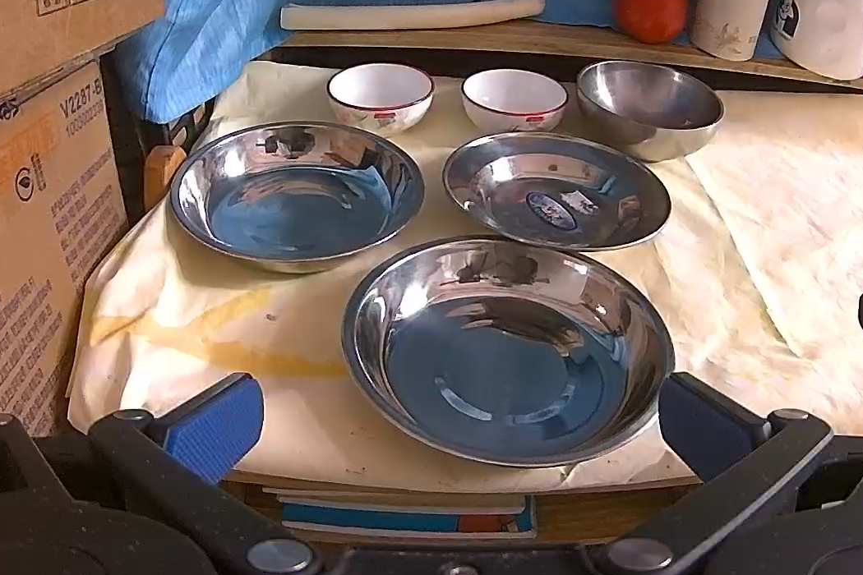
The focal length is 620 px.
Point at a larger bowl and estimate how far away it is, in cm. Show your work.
Pixel: (296, 196)
Edge pixels: (169, 197), (423, 197)
Apparent size = 423 - 169 = 254 px
Real size ~ 16.8 cm
Distance from the camera = focal length * real size / apparent size = 620 * 16.8 / 254 = 41.0 cm
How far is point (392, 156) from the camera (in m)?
0.435
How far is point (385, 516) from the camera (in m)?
0.266
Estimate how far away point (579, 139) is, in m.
0.485
